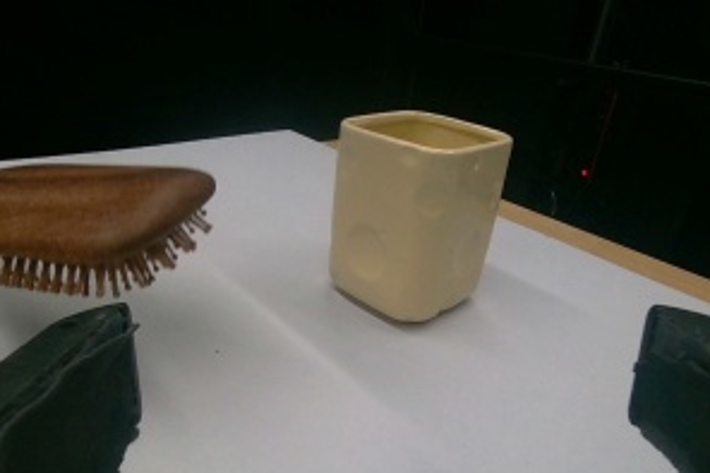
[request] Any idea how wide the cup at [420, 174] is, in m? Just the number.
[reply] 0.096
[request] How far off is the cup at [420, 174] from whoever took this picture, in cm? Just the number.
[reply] 26.5
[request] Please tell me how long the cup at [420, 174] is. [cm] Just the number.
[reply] 13.5
